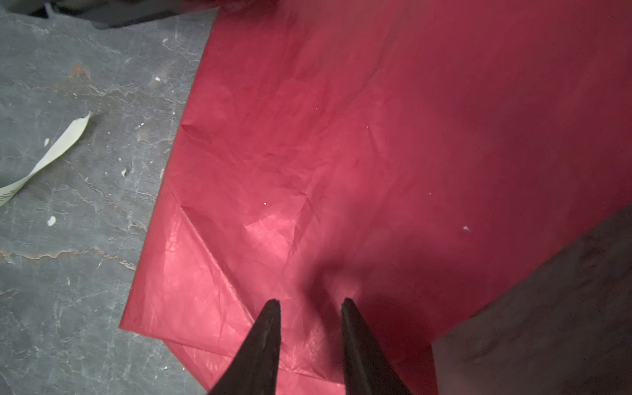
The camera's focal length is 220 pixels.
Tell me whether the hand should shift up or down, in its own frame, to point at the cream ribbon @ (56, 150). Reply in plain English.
In the end effector's frame, the vertical direction toward the cream ribbon @ (56, 150) is up.
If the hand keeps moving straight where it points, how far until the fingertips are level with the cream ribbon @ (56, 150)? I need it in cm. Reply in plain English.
The forward distance from the fingertips along the tool axis to the cream ribbon @ (56, 150) is 11.0 cm.
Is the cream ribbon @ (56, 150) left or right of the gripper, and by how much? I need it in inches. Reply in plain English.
The left/right gap between the gripper fingers and the cream ribbon @ (56, 150) measures 7.9 in left.
